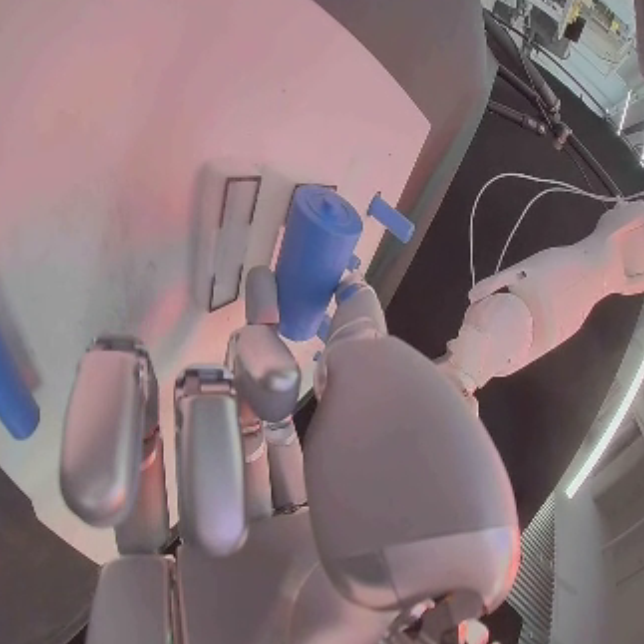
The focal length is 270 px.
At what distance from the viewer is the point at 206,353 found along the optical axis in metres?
0.162

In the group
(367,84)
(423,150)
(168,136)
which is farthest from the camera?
(423,150)

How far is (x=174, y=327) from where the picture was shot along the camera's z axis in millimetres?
127

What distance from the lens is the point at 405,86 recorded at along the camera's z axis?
0.188m

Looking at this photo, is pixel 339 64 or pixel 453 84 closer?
pixel 339 64

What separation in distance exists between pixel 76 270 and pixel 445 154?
500 millimetres

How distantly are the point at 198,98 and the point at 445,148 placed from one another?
431 millimetres

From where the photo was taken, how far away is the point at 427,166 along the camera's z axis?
14.01 inches

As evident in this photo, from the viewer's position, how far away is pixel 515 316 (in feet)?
1.012

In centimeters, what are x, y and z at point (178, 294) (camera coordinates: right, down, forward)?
(-6.9, -1.2, 11.8)

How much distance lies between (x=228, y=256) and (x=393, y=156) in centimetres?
19.4

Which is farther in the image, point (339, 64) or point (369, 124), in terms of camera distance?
point (369, 124)

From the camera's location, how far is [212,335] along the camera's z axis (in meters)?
0.158

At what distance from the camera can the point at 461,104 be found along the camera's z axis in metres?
0.338

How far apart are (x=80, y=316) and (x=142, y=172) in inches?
1.93

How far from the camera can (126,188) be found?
0.242 ft

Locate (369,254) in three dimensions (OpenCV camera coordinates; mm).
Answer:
(61, -70, 340)

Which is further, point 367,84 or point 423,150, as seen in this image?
point 423,150

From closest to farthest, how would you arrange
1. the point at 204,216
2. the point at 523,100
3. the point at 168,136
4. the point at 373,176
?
the point at 168,136, the point at 204,216, the point at 373,176, the point at 523,100

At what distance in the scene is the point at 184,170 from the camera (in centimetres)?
9.0

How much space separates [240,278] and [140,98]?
0.276 feet

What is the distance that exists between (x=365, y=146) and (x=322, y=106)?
6.7cm

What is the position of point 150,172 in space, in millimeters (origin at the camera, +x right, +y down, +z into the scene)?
(-60, -44, 79)
